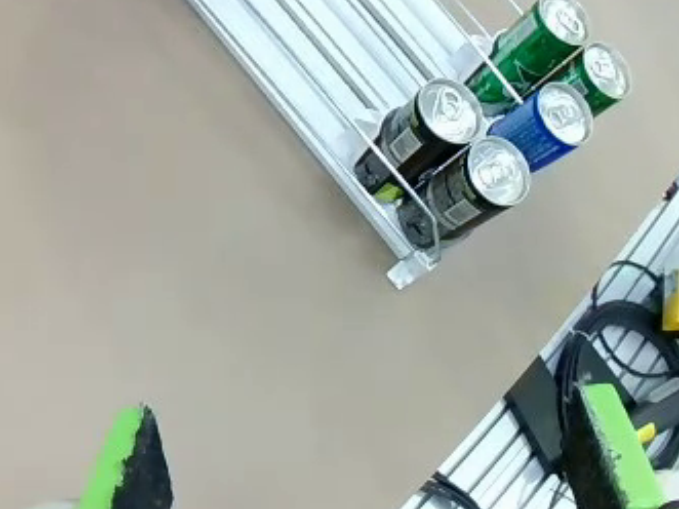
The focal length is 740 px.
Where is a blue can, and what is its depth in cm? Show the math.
Position in the image: (548, 126)
Opposite edges: (526, 102), (565, 152)
Span in pixels = sqrt((565 - 526)^2 + (152 - 102)^2) = 63 px
Real span ≈ 4.7 cm
Distance from the camera = focal length * real span / span in pixels = 740 * 4.7 / 63 = 55.2 cm
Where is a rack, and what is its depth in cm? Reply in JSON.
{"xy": [325, 19], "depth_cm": 64.6}
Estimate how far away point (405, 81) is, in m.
0.65
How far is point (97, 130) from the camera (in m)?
0.55
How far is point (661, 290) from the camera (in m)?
0.89
